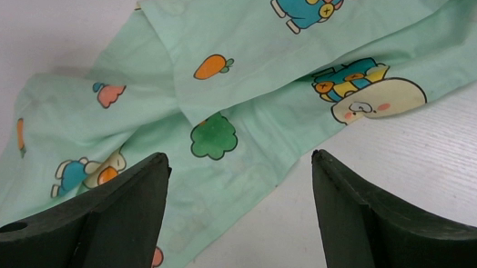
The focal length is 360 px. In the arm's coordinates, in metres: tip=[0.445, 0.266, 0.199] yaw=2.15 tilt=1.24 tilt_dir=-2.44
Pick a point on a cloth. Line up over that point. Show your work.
Cloth: pixel (208, 80)
Spot straight below the gripper: (313, 198)
Gap right in the picture ≈ -0.082 m
Gap up in the picture ≈ 0.104 m
Picture right, in the arm's axes = (cos(yaw), sin(yaw)) = (cos(2.15), sin(2.15)) = (-0.547, 0.837)
Picture up, in the arm's axes = (-sin(yaw), cos(yaw)) = (-0.837, -0.547)
Move = gap right × picture right + gap up × picture up = -0.082 × (-0.547, 0.837) + 0.104 × (-0.837, -0.547) = (-0.042, -0.126) m
New position = tip + move = (0.445, 0.266) + (-0.042, -0.126) = (0.403, 0.140) m
Distance to move = √((-0.042)² + (-0.126)²) = 0.133 m
Lined up before the move (within 0.02 m)? 0.133 ≥ 0.02, so no
